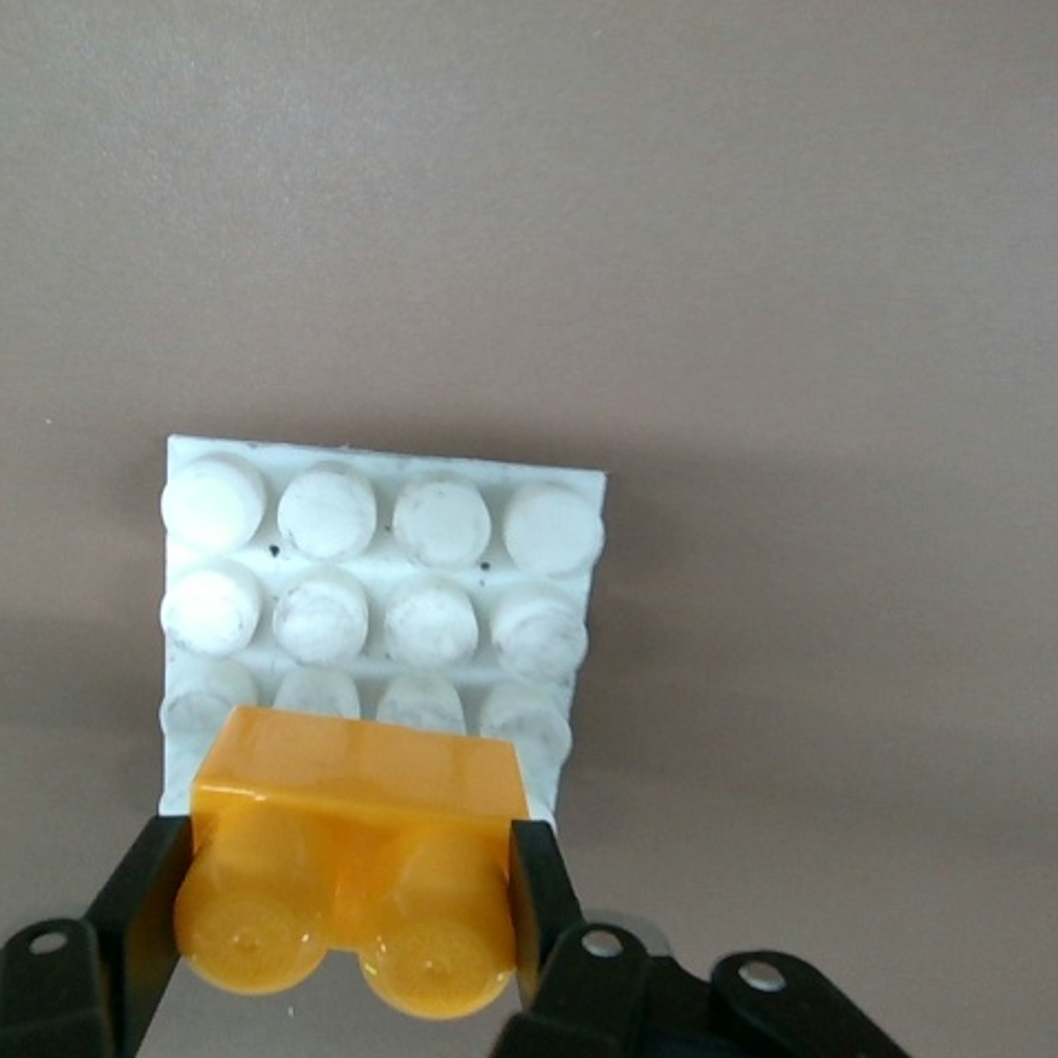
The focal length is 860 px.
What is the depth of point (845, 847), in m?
0.30
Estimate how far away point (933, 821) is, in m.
0.29
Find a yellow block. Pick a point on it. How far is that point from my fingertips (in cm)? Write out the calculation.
Where the fingertips would meet: at (349, 861), depth ≈ 16.4 cm
Yellow block: at (355, 836), depth ≈ 14.8 cm
Ahead = object depth − fingertip depth = 14.8 − 16.4 = -1.6 cm
Right of the fingertips ≈ 0.2 cm
Down from the fingertips ≈ -1.1 cm
Straight-line distance = √(ahead² + right² + down²) = √((-1.6)² + 0.2² + (-1.1)²) = 2.0 cm
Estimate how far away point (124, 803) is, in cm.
28.4
